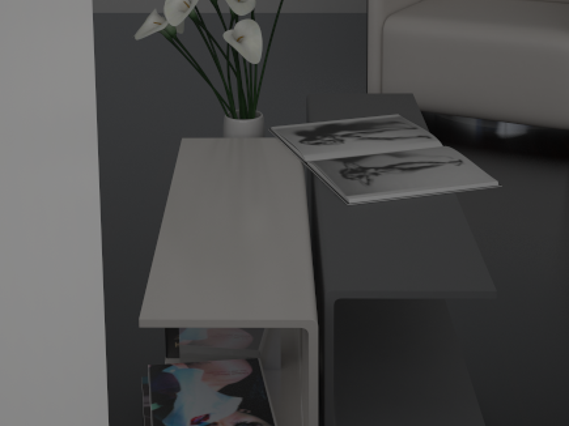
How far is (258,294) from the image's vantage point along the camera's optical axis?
6.77ft

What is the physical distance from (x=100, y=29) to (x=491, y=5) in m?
2.13

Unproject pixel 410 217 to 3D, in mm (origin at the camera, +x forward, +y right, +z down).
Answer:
(2395, 254, 6)

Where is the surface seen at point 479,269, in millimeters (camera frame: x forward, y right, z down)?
(2162, 352, 98)

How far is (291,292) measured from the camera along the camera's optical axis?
2074mm

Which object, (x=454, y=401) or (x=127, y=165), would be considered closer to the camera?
(x=454, y=401)

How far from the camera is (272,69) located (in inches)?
186

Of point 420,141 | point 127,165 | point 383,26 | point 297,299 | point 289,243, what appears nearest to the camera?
point 297,299

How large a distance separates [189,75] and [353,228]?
8.02 feet

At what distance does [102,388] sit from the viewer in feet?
0.67

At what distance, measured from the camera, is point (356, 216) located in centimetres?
240

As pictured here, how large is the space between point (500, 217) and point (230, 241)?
1.19 m

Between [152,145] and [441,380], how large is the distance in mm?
1691

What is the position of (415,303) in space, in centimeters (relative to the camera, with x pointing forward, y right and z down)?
(271, 30, 20)

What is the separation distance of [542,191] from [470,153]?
0.37m

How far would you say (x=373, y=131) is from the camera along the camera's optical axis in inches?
113

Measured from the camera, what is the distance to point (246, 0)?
279 centimetres

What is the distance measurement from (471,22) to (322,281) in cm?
185

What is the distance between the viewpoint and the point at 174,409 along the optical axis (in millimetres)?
2230

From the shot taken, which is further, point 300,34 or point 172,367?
point 300,34

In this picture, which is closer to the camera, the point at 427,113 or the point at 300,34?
the point at 427,113

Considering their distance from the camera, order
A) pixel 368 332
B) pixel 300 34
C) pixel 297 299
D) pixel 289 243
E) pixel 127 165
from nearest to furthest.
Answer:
1. pixel 297 299
2. pixel 289 243
3. pixel 368 332
4. pixel 127 165
5. pixel 300 34

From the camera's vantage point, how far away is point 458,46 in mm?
3805
